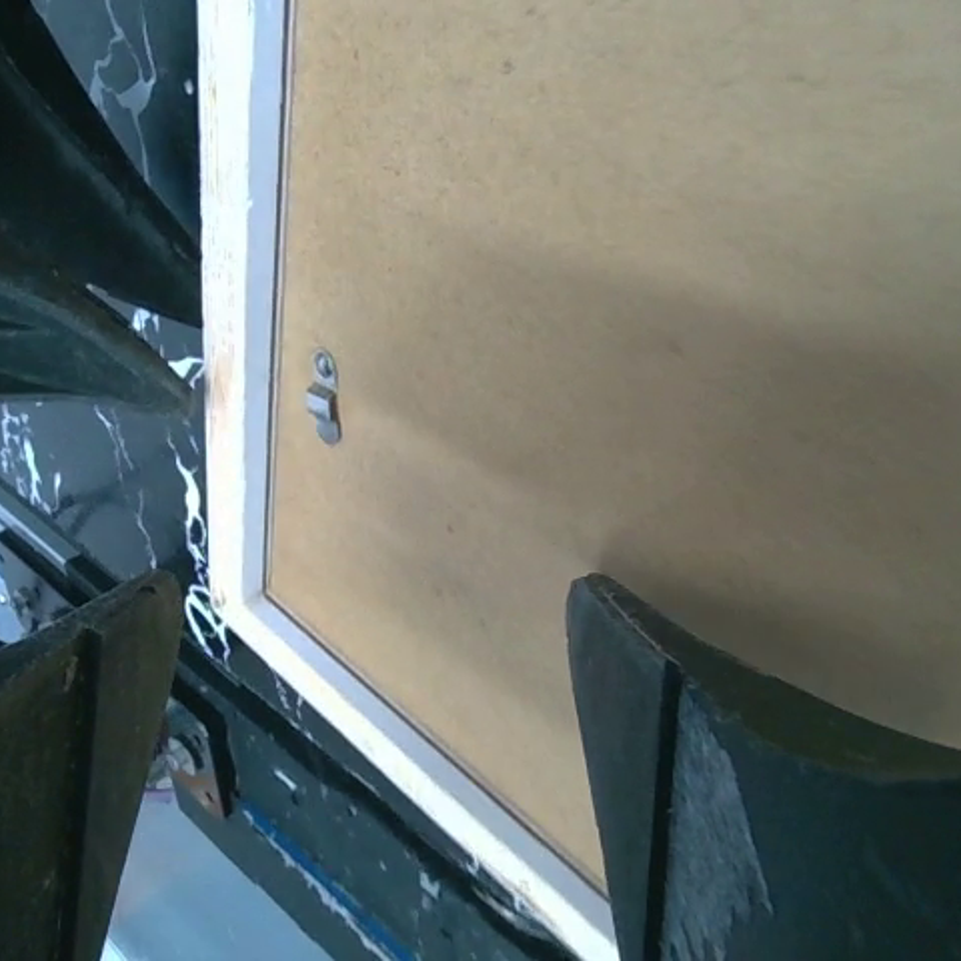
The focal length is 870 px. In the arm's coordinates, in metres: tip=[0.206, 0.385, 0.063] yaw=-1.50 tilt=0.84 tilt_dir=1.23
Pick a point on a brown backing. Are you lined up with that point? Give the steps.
Brown backing: pixel (775, 279)
Spot straight below the gripper: (498, 511)
Gap right in the picture ≈ 0.041 m
Gap up in the picture ≈ 0.056 m
Picture right, in the arm's axes = (cos(yaw), sin(yaw)) = (cos(-1.50), sin(-1.50)) = (0.071, -0.997)
Picture up, in the arm's axes = (-sin(yaw), cos(yaw)) = (0.997, 0.071)
Move = gap right · picture right + gap up · picture up = 0.041 · (0.071, -0.997) + 0.056 · (0.997, 0.071) = (0.059, -0.037) m
New position = tip + move = (0.206, 0.385) + (0.059, -0.037) = (0.265, 0.348) m
Distance to move = √(0.059² + (-0.037)²) = 0.070 m
Lined up (within 0.02 m)? 0.070 ≥ 0.02, so no
